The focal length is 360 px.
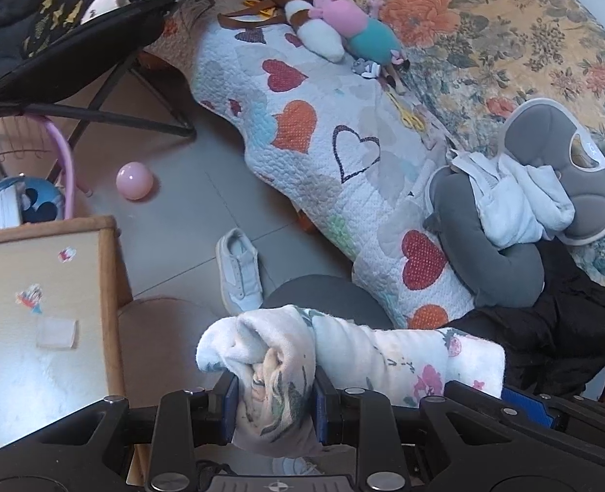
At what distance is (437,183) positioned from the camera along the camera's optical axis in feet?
2.307

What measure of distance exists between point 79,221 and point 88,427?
39.9 cm

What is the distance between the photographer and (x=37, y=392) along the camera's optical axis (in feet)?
0.999

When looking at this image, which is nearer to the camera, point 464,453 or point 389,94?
point 464,453

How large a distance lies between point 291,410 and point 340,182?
1.973 ft

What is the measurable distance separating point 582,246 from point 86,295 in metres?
1.017

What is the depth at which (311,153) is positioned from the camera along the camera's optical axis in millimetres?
689

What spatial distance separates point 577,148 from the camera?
2.046 ft

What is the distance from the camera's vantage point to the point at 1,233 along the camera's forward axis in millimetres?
348

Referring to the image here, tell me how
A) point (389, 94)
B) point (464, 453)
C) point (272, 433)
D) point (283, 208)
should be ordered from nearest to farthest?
point (464, 453), point (272, 433), point (389, 94), point (283, 208)

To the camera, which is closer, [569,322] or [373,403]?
[373,403]

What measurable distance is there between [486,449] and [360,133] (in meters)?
0.714

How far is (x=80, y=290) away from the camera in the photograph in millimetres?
369

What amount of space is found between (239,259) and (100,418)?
803mm

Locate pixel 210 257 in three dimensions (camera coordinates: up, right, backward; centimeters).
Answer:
(-2.8, -23.4, -90.8)

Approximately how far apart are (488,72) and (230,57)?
636mm

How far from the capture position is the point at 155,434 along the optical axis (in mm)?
69

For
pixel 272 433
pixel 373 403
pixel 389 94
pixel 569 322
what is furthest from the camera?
pixel 389 94

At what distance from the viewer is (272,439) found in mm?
119

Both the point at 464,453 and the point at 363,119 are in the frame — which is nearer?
the point at 464,453

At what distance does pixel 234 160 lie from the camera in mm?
1066

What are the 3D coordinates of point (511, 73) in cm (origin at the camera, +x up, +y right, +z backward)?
(45.4, 52.9, -73.7)

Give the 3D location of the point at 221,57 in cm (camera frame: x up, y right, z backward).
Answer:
(44.4, -18.0, -75.1)
